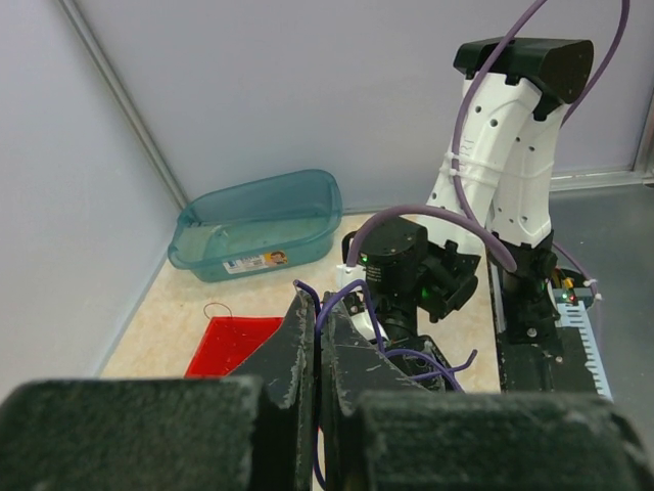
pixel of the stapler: no stapler in this image
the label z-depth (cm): 87.1
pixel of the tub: x=308, y=196
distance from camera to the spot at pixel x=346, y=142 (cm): 94.7
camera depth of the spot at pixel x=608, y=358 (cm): 61.8
